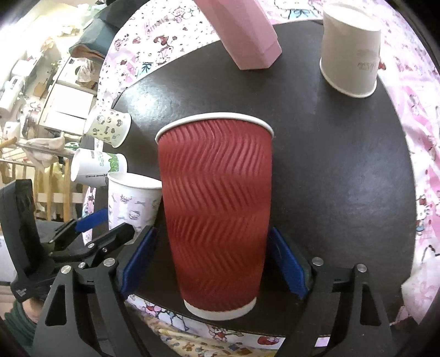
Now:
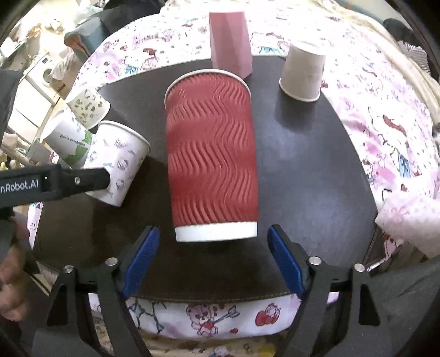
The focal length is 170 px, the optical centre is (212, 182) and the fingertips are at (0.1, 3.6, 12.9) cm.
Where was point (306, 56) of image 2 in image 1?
[352, 33]
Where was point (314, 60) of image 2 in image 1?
[364, 39]
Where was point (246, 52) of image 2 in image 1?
[263, 31]
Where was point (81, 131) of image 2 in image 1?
[105, 163]
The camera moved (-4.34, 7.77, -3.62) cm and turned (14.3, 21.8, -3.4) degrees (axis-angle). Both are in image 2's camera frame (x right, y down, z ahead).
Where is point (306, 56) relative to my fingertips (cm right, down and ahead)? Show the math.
In image 1: (352, 33)
Lens distortion: too large to triangulate
Depth by eye ~ 14.4 cm
Right of the camera ~ 11.8 cm
Down from the camera ~ -16.0 cm
Offset = (right, down, depth) - fingertips = (11.8, -16.0, 14.4) - (0.1, 3.6, 12.9) = (11.7, -19.6, 1.5) cm
Between the fingers? no
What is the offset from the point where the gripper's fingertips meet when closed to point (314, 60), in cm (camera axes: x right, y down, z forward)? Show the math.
In image 1: (364, 39)
Lens distortion: too large to triangulate
Depth by eye ~ 14.4 cm
Right of the camera ~ 13.0 cm
Down from the camera ~ -15.7 cm
Offset = (right, down, depth) - fingertips = (13.0, -15.7, 14.4) - (0.1, 3.6, 12.9) = (12.9, -19.3, 1.5) cm
Between the fingers? no
